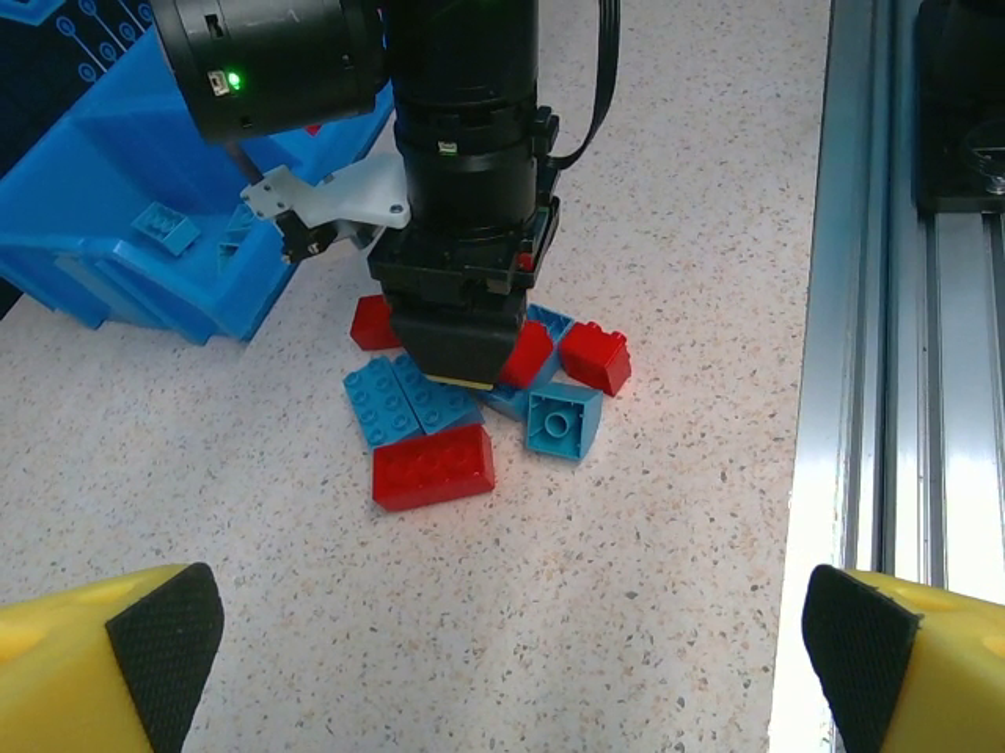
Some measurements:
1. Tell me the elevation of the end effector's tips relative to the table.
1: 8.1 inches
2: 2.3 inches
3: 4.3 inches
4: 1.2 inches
1
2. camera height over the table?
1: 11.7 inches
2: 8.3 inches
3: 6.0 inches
1
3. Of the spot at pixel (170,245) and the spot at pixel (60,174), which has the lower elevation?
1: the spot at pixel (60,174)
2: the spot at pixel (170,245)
2
